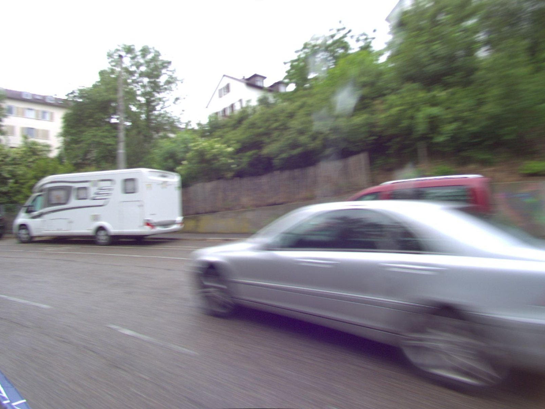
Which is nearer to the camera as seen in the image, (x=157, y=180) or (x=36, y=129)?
(x=157, y=180)

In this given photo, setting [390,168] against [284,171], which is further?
[284,171]

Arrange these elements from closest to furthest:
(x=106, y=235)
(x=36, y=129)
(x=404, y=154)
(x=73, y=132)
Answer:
(x=106, y=235)
(x=404, y=154)
(x=73, y=132)
(x=36, y=129)

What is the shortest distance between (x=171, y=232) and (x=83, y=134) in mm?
29318

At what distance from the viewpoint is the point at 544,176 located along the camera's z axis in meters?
10.4

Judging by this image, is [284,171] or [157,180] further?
[284,171]

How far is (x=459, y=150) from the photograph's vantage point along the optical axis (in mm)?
13060

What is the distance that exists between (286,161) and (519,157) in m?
8.79

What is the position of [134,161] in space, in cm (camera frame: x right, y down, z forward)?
(-1030, -312, 2500)

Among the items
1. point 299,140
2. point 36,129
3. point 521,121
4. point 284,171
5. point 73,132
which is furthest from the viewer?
point 36,129

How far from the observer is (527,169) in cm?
1081

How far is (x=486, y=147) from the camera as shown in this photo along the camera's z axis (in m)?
12.0

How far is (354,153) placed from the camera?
16.2 meters

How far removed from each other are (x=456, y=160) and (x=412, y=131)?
2008 millimetres

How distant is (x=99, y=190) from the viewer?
12.5m

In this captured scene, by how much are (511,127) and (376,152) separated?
6.02 meters

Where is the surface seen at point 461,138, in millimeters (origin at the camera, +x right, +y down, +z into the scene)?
(6913, -2370, 12714)

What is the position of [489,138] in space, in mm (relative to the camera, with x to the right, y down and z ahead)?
(7493, -2215, 11993)

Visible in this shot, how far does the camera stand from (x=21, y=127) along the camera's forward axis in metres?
47.9

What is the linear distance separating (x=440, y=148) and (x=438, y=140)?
2.88 ft

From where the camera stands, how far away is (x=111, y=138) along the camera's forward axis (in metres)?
35.8

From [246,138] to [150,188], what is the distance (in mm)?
7545

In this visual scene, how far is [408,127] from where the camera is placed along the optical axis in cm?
1317
